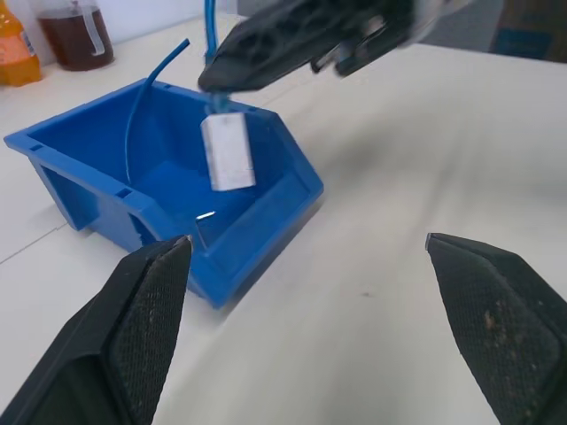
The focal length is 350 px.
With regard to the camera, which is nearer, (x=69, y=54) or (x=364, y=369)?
(x=364, y=369)

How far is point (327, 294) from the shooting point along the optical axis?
0.22 meters

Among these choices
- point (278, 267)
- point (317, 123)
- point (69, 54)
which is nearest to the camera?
point (278, 267)

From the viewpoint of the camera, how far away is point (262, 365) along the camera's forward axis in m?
0.18

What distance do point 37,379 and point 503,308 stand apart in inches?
3.31

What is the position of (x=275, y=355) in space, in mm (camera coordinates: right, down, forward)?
(-4, 76, 187)

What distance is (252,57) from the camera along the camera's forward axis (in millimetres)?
152

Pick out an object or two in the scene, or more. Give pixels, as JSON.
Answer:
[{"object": "coupler", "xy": [227, 152]}]

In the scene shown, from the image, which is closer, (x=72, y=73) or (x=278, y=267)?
(x=278, y=267)

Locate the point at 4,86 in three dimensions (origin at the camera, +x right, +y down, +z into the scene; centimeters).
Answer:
(-42.1, -19.3, 52.2)

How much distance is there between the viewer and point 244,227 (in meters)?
0.21

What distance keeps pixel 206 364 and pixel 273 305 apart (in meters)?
0.05

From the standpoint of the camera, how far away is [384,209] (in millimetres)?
275

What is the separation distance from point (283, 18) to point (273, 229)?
12.0 cm

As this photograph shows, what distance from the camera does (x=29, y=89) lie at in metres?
0.51

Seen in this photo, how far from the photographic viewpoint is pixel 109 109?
0.866 feet

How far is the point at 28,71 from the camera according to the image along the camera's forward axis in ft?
1.71

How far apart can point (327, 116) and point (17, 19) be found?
47.9 centimetres
